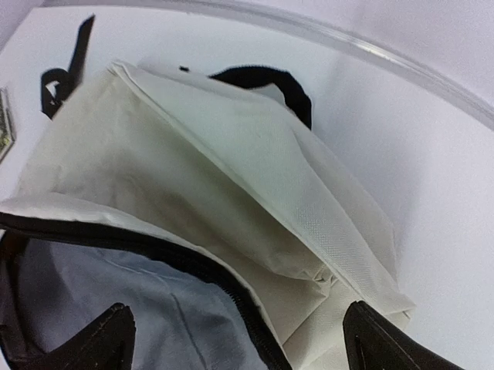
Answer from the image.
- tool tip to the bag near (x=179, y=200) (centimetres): 13
